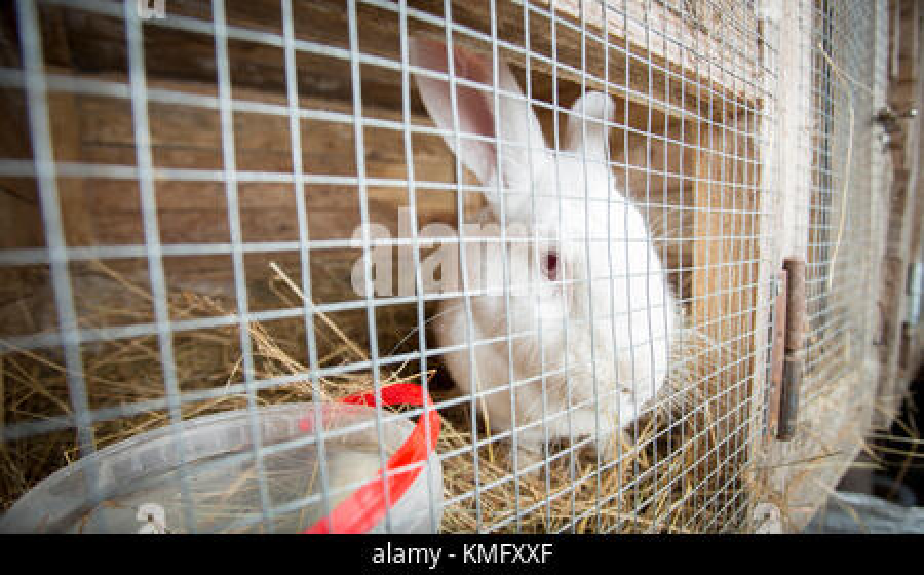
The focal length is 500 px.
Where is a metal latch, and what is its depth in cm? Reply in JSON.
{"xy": [787, 350], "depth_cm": 33.0}
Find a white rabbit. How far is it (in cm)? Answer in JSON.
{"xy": [559, 309], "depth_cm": 28.7}
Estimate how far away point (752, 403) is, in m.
0.32
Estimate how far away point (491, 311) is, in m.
0.32
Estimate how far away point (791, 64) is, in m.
0.32
